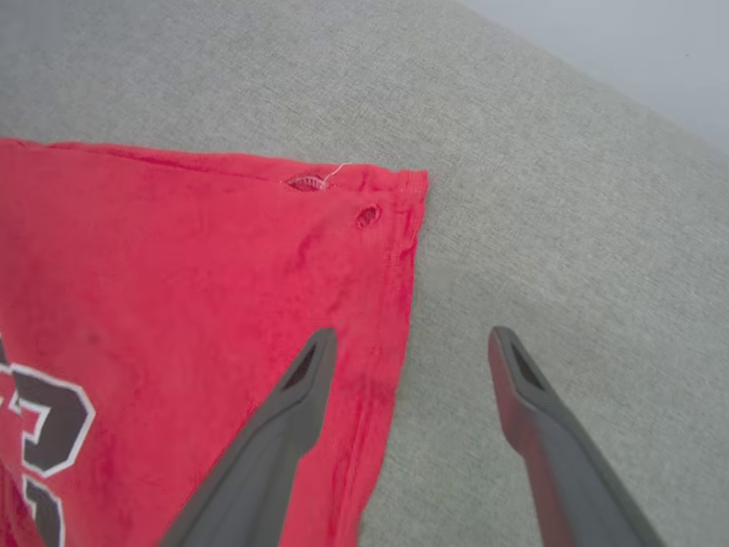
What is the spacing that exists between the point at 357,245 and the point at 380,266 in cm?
1.8

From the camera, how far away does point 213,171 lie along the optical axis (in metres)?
0.23

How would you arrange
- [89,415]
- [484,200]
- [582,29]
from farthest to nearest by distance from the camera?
[582,29] → [484,200] → [89,415]

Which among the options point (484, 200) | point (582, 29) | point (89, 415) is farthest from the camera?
point (582, 29)

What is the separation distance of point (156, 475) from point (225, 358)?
6.1 centimetres

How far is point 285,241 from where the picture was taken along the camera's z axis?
0.723ft

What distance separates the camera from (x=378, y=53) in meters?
0.26

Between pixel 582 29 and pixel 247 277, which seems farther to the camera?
pixel 582 29

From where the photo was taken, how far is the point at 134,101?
24.7 centimetres

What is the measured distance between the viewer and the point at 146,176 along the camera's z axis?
23.0 cm

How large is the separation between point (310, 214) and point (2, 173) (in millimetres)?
173

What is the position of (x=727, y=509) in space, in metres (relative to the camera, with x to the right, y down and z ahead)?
(0.213, 0.140, 0.193)

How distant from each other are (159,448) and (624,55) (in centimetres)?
52.6

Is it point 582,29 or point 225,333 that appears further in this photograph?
point 582,29

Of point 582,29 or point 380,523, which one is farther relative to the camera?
point 582,29

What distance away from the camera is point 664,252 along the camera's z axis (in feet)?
0.75

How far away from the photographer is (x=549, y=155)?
0.24 meters

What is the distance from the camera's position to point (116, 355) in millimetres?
198

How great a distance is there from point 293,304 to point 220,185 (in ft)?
0.28

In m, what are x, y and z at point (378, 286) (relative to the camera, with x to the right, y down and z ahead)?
(0.009, 0.007, 0.216)

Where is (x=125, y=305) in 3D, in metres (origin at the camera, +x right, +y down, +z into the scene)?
(-0.123, 0.016, 0.208)

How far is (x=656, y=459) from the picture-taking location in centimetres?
19.8

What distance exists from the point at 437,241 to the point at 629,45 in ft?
1.14
